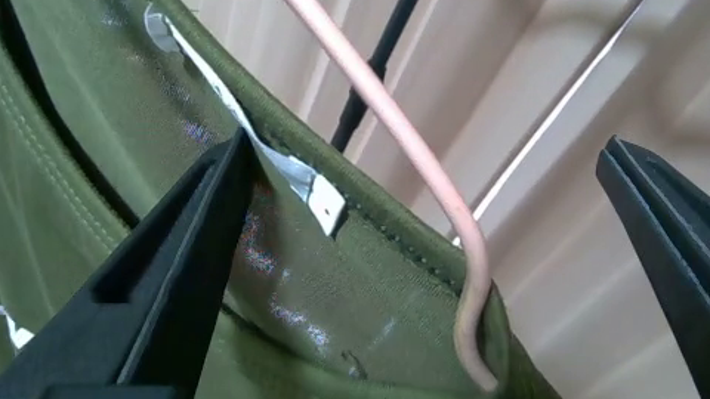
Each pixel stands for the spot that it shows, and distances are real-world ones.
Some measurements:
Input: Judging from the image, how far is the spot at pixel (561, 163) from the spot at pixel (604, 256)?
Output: ~12.8 centimetres.
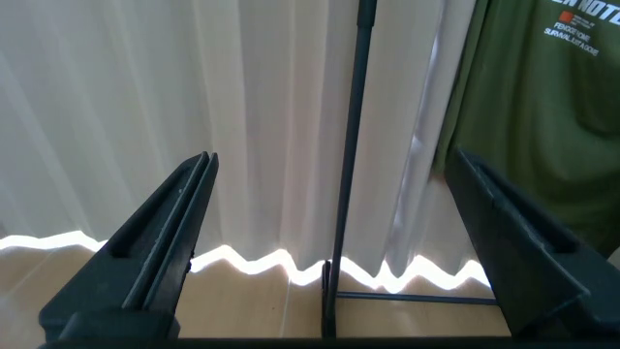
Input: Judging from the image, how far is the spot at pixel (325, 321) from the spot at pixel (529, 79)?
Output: ~72.2 centimetres.
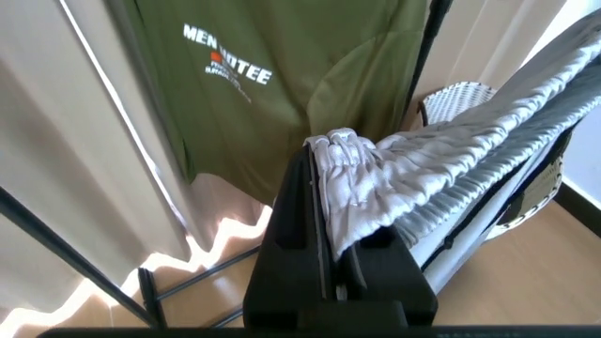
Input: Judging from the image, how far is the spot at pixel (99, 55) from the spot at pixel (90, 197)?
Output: ~37.7 centimetres.
